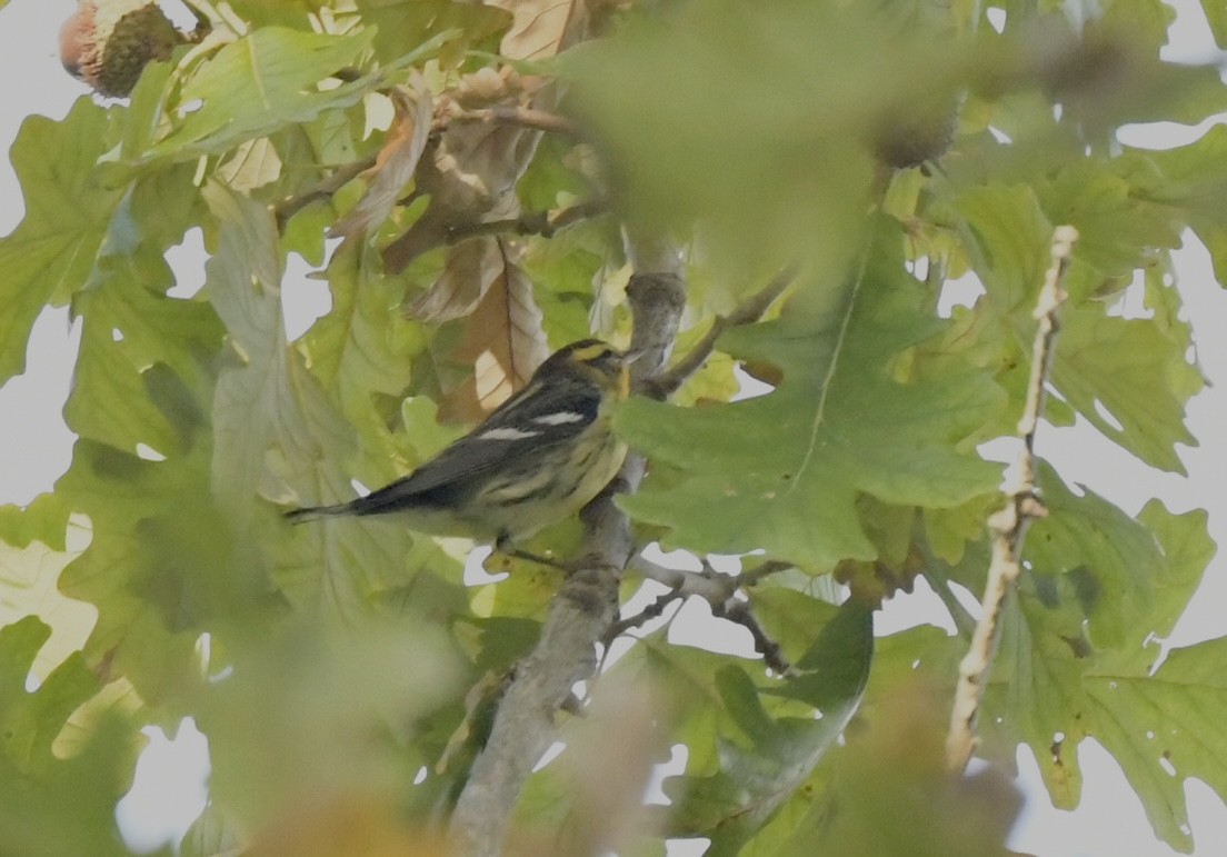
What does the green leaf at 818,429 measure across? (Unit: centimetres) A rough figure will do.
About 12 centimetres, judging by the image.
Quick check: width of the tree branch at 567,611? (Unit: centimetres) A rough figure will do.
That'd be about 2 centimetres.
